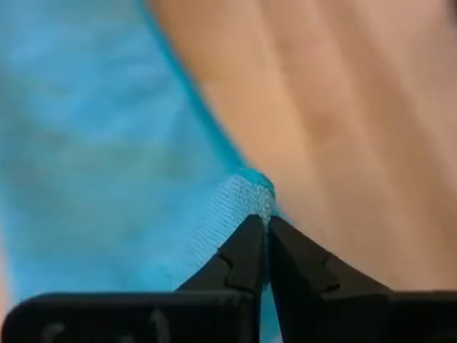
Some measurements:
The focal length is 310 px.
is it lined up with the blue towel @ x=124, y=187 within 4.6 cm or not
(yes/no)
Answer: No.
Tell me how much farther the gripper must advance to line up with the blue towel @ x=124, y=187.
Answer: 8.0 cm.
